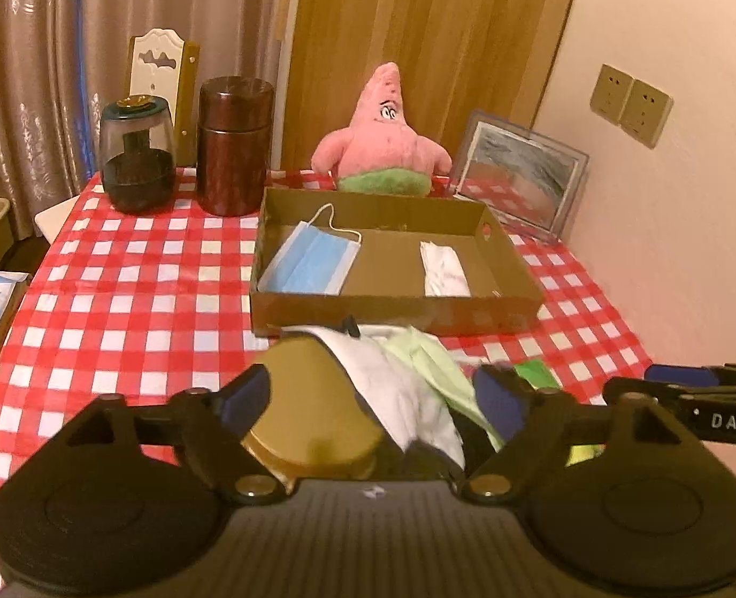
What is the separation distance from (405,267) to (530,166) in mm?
298

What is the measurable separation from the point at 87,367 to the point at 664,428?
0.452 m

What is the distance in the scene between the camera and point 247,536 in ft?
0.161

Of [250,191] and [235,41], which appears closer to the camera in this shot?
[250,191]

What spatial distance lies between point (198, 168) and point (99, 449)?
0.558m

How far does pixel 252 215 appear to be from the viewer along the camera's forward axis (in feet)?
1.916

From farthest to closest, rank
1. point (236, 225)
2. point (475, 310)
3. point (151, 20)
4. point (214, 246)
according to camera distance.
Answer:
point (151, 20), point (236, 225), point (214, 246), point (475, 310)

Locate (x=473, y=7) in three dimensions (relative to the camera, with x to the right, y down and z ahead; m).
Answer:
(0.184, -0.505, 0.543)

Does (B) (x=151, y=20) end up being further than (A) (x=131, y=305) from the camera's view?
Yes

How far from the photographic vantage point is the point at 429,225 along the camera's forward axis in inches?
23.88

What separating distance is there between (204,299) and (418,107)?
0.507 m

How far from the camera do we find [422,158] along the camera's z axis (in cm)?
59.6

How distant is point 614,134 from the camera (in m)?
0.532

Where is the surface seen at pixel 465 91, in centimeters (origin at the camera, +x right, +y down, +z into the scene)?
(18.3, -38.8, 66.1)

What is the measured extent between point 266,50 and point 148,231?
1.085m

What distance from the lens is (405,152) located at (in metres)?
0.569

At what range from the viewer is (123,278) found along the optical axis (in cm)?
43.6

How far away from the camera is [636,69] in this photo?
45.2 cm

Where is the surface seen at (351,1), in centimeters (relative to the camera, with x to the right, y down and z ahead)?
(-2.9, -47.3, 50.9)

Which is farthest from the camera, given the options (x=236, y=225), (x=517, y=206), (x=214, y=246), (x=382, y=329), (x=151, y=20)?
(x=151, y=20)

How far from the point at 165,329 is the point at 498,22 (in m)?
0.725

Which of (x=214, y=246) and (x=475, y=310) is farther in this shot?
(x=214, y=246)

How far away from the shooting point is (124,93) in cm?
103.6
